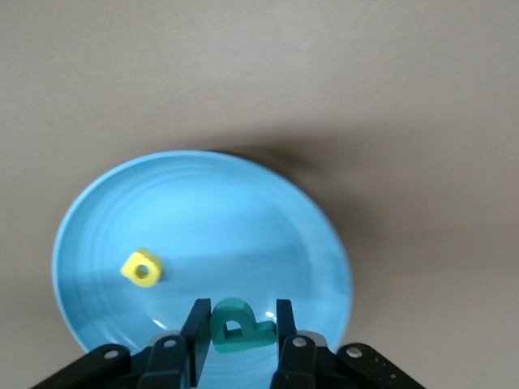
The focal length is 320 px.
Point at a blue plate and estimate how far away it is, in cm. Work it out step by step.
Location: (231, 230)
Edge pixels: (54, 254), (341, 247)
Apparent size = sqrt((341 - 54)^2 + (254 - 247)^2) = 287 px
Actual size: about 18.4 cm
Depth = focal length * actual size / apparent size = 320 * 18.4 / 287 = 20.5 cm
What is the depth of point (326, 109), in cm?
19.4
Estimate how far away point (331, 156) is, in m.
0.20
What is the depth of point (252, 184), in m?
0.20
